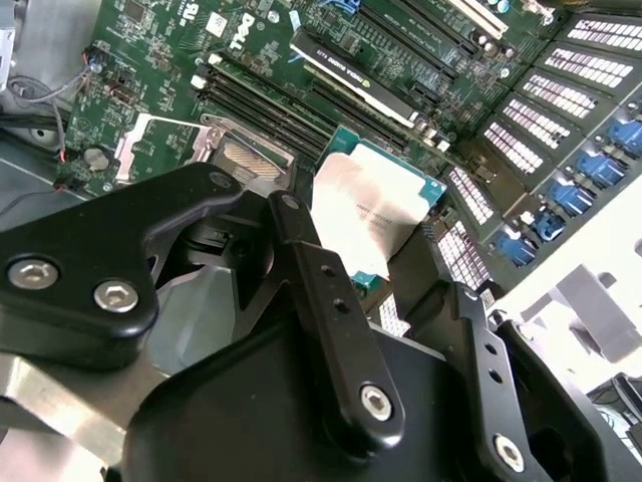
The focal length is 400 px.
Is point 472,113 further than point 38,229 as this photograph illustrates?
Yes

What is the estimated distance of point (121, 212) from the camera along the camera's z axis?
0.268 ft

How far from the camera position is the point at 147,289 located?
0.227ft

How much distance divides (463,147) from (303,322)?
279 mm

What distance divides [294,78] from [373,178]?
0.637 feet

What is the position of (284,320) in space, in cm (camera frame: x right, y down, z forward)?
(-0.7, 1.7, 8.2)

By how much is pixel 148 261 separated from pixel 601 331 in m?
0.342

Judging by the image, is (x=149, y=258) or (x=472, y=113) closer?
(x=149, y=258)

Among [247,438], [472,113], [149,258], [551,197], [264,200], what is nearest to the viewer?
[247,438]

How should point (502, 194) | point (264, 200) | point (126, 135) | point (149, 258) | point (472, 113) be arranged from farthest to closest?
point (472, 113)
point (126, 135)
point (502, 194)
point (264, 200)
point (149, 258)

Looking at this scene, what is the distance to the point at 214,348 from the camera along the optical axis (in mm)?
306

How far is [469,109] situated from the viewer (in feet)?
1.019

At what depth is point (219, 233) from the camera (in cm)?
10.5

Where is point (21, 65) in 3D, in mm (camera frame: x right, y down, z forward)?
(-239, -138, 314)

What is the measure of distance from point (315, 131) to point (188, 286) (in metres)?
0.171

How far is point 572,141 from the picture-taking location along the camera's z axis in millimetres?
219

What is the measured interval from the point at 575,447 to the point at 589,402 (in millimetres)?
14

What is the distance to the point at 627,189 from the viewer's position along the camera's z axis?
18.2 cm

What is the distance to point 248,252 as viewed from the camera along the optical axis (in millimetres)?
111

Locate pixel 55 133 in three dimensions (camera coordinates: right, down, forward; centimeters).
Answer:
(-22.9, -9.2, 34.1)

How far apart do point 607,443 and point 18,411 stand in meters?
0.113

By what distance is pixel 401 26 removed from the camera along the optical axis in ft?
0.915

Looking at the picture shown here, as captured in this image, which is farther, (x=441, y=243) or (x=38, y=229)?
(x=441, y=243)
